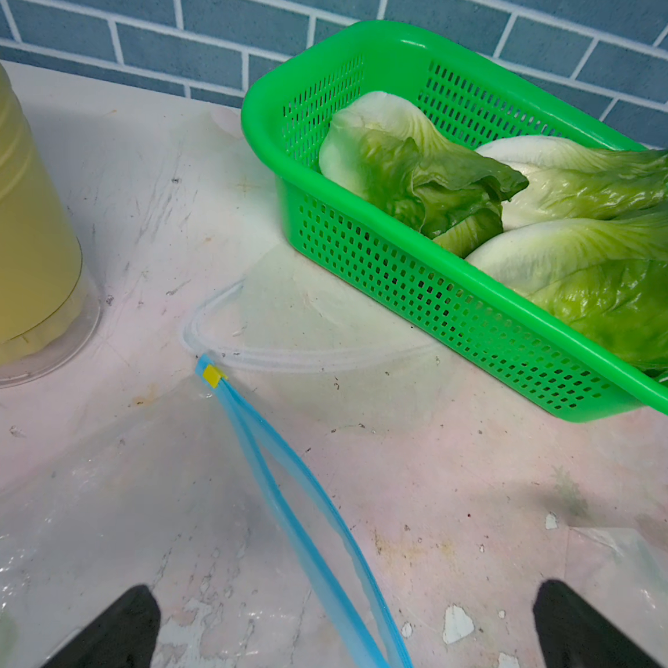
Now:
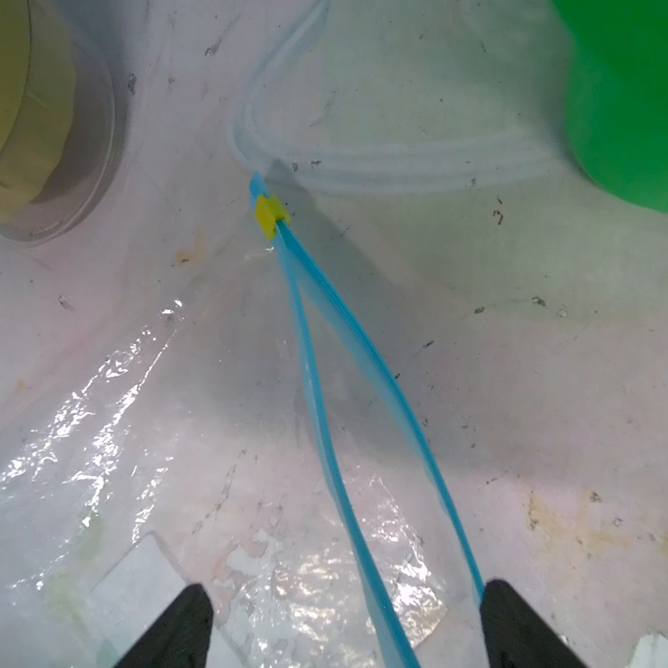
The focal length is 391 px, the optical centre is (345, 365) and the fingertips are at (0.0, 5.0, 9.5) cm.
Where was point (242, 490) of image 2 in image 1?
[177, 567]
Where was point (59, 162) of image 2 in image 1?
[62, 334]
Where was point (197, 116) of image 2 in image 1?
[157, 322]
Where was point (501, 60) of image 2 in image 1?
[329, 321]
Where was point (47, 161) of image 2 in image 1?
[57, 332]
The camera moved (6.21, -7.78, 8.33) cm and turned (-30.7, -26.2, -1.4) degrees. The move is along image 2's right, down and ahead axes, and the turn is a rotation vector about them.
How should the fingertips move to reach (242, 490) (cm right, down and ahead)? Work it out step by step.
In image 1: (177, 567)
Lens distortion: small
With the camera's turn undone = (177, 567) rotated by (30.7, 26.2, 1.4) degrees = (374, 332)
Disparity in y = 332 - 490 = -158 px
Pixels from centre = 332 - 365 = -33 px
Depth = (focal length * move down - pixels from centre * move ahead) / disparity = (391 * (-7.78) - (-33) * 8.33) / (-158) = (-3041.98 - (-274.89)) / (-158) = -2767.09 / (-158) = 17.5 cm
Right of the camera: about -4.6 cm
Down from the camera: about 5.2 cm
Offset = (right, down, depth) - fingertips = (-4.6, 5.2, 17.5) - (0.0, 5.0, 9.5) = (-4.6, 0.2, 8.0) cm
Between the fingers? no
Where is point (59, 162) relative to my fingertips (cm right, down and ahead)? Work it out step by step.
In image 1: (62, 334)
Lens distortion: small
With the camera's turn undone = (62, 334) rotated by (30.7, 26.2, 1.4) degrees = (256, 114)
Disparity in x = 256 - 59 = 197 px
Pixels from centre = 256 - 345 = -89 px
Depth = (focal length * move right - pixels from centre * move ahead) / disparity = (391 * 6.21 - (-89) * 8.33) / 197 = (2428.11 - (-741.37)) / 197 = 3169.48 / 197 = 16.1 cm
Right of the camera: about -11.8 cm
Down from the camera: about -7.9 cm
Offset = (right, down, depth) - fingertips = (-11.8, -7.9, 16.1) - (0.0, 5.0, 9.5) = (-11.8, -12.9, 6.6) cm
Between the fingers? no
